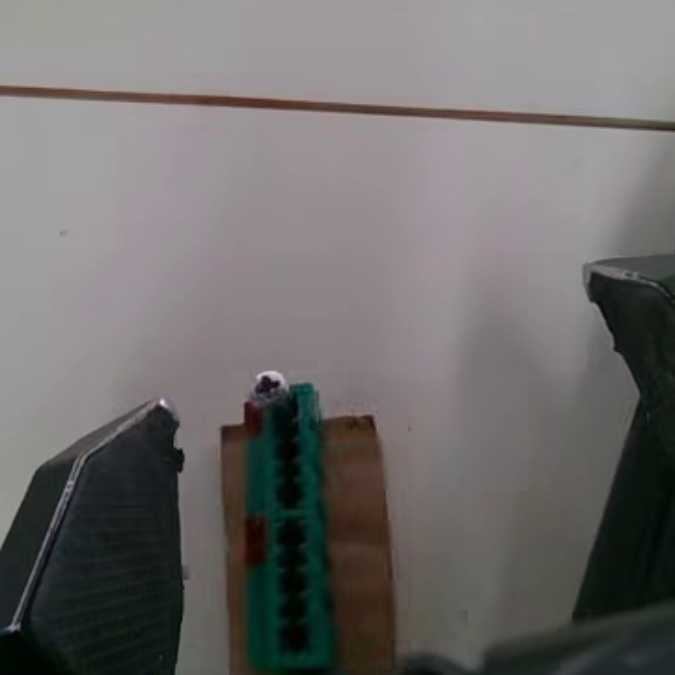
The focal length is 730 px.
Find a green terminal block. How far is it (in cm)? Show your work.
Location: (291, 629)
Edge pixels: (279, 400), (292, 670)
Size in pixels = sqrt((292 - 279)^2 + (670 - 400)^2) = 270 px
Physical size ≈ 3.5 cm
Depth = focal length * physical size / size in pixels = 730 * 3.5 / 270 = 9.5 cm
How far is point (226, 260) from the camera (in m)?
0.126
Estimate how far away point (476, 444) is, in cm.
11.0
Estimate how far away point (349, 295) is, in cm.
12.1
